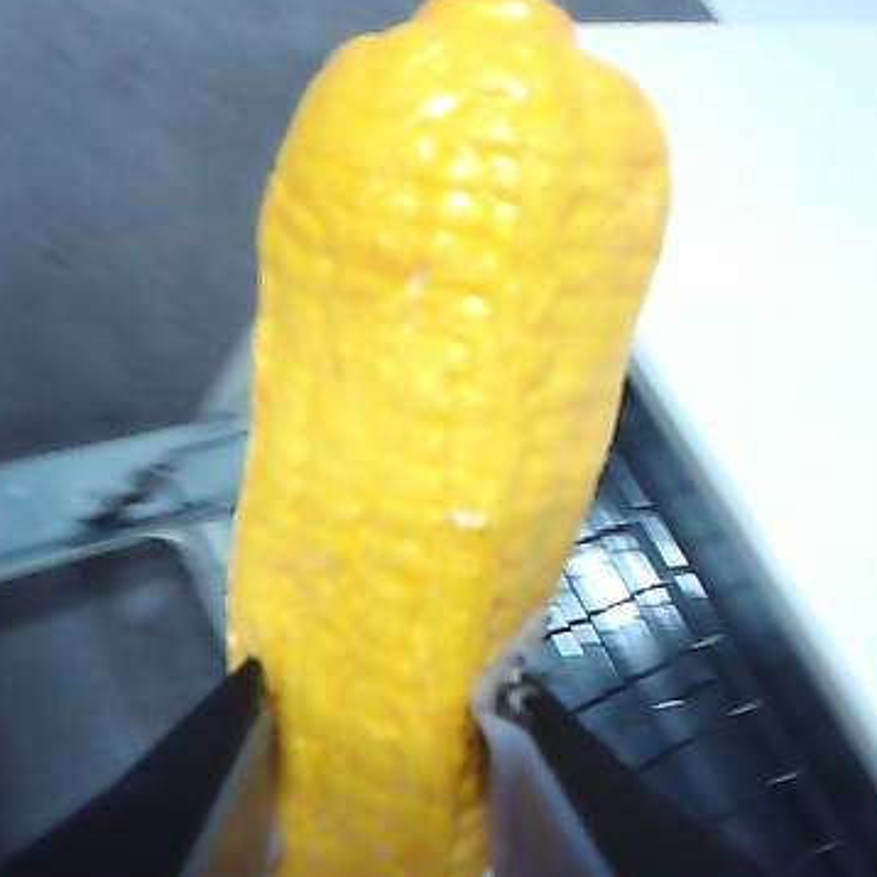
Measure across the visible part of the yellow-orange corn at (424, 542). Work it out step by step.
True span ≈ 3.6 cm
Edge pixels: (239, 496), (560, 577)
Span in the image = sqrt((560 - 239)^2 + (577 - 496)^2) = 331 px
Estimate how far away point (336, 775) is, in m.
0.120
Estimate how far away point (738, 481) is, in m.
0.212
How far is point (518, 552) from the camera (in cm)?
11.1
